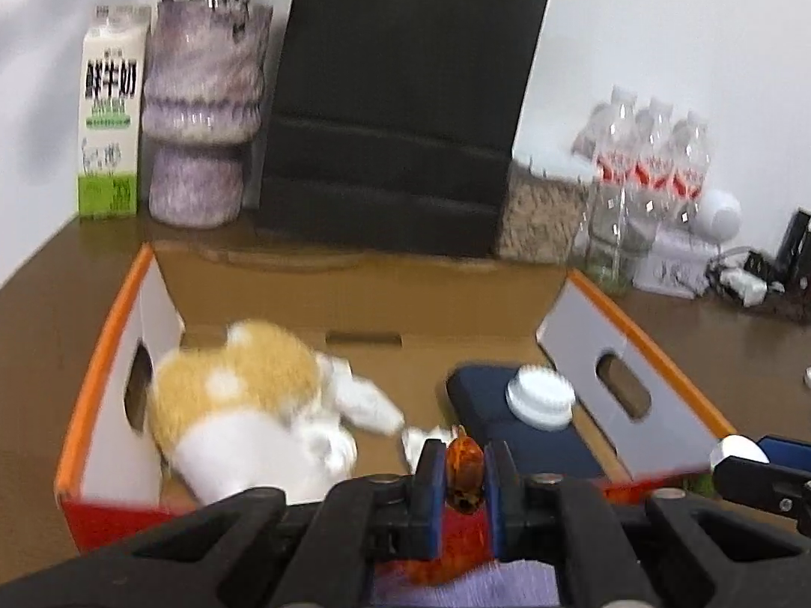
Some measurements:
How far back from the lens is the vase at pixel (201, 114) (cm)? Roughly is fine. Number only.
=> 48
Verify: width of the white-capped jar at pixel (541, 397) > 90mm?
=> no
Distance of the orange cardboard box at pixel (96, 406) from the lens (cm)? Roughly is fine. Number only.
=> 20
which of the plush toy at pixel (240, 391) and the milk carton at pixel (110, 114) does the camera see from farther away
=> milk carton
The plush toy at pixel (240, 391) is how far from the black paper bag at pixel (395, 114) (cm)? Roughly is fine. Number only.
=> 37
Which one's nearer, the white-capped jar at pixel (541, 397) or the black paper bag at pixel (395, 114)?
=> white-capped jar
